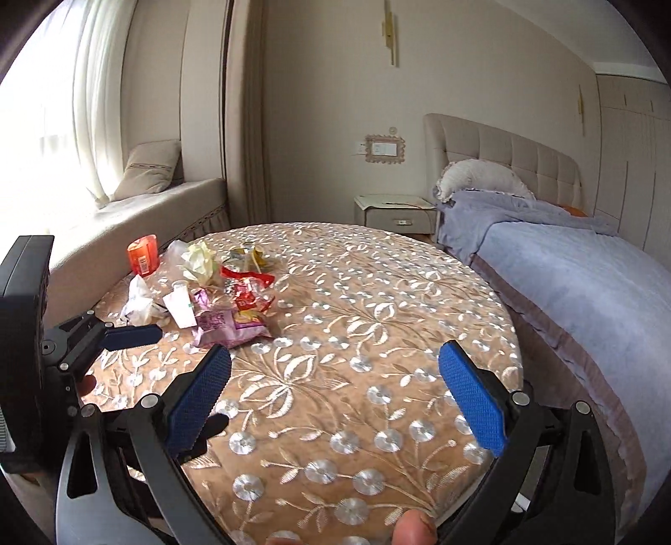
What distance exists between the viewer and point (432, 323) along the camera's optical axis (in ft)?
1.088

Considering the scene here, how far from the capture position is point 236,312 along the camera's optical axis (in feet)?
1.000

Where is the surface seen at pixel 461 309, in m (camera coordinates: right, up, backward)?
(0.192, -0.051, -0.358)

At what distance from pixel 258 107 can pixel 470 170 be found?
4.331ft

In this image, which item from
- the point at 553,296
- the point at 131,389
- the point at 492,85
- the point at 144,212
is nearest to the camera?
the point at 131,389

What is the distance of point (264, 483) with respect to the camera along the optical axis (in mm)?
147

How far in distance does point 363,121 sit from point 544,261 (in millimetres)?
1358

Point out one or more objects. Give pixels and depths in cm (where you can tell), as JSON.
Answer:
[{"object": "orange cup", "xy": [144, 255], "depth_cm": 34.9}, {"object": "bed", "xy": [587, 268]}, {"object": "nightstand", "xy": [396, 214], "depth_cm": 141.7}, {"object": "purple wrapper", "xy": [227, 325], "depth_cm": 28.4}, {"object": "cushioned window seat", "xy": [159, 214]}, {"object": "white packet", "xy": [180, 308], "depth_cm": 27.6}]

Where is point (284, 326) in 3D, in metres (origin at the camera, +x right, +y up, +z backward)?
(-0.067, -0.067, -0.330)

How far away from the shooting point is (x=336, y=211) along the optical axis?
5.697ft

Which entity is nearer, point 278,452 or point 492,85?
point 278,452

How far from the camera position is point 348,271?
470 millimetres

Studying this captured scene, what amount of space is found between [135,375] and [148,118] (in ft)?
5.014

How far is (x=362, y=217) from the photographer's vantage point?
1.439m

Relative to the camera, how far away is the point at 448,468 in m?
0.150

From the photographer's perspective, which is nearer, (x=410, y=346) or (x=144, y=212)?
(x=410, y=346)

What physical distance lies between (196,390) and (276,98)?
174.7cm

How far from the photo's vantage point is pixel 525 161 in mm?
1519
